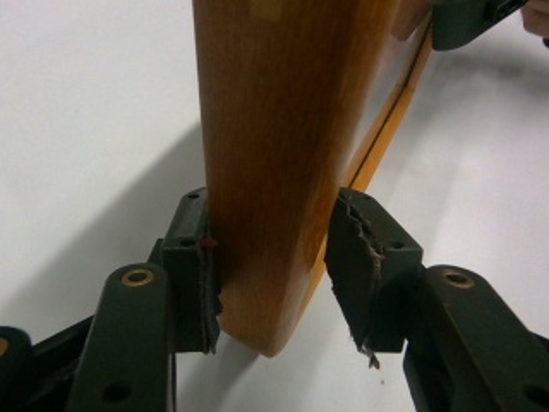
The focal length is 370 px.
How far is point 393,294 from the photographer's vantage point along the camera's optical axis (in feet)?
0.24

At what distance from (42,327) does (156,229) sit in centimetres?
5.3

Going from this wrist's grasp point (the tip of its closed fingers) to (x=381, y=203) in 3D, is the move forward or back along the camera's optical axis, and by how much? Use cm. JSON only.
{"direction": "forward", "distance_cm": 7.1}

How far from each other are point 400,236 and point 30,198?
0.14 m

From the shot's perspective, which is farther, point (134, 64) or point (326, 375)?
point (134, 64)

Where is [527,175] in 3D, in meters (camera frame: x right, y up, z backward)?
(0.138, 0.017, -0.217)

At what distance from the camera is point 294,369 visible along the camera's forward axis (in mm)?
130

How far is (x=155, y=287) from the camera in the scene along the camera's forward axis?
0.218ft

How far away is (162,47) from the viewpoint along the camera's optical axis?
0.21 meters

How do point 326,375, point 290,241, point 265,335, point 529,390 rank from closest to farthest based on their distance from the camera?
point 529,390, point 290,241, point 265,335, point 326,375

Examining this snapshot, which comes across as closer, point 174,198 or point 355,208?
point 355,208

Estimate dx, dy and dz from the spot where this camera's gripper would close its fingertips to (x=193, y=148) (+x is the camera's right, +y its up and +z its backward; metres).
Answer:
(-0.039, 0.030, -0.064)

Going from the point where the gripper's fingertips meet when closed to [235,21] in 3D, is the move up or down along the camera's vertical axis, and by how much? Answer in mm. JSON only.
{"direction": "up", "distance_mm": 26}

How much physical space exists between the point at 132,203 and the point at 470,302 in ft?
0.42

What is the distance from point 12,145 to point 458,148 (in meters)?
0.23

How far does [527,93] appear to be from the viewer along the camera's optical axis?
267mm

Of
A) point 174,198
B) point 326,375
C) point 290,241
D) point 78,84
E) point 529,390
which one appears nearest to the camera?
point 529,390

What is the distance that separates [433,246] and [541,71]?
203 millimetres

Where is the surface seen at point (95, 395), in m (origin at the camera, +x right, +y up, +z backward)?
(-0.023, -0.024, -0.045)

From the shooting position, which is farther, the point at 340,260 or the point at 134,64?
the point at 134,64

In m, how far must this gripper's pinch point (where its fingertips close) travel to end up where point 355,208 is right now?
0.03

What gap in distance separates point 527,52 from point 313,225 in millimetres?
316

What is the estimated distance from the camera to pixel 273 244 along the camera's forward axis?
0.252 feet

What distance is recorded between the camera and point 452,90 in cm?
25.1

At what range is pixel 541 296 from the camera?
0.562 ft

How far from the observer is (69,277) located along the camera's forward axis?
129 millimetres

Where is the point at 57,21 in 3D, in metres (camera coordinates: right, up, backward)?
(-0.128, 0.109, -0.208)
